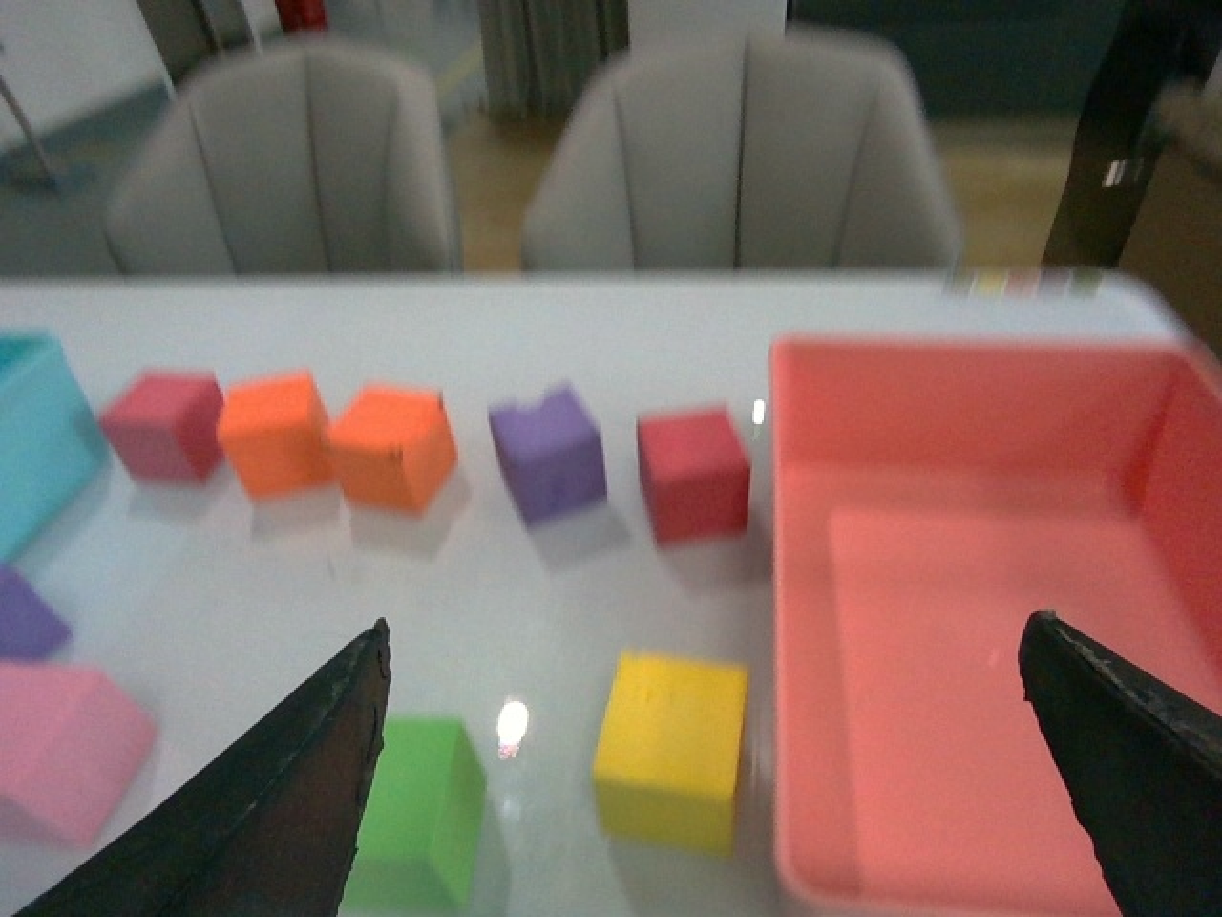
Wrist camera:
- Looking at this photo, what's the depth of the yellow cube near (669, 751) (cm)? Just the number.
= 33.2
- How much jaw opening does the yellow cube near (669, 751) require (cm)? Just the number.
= 6.3
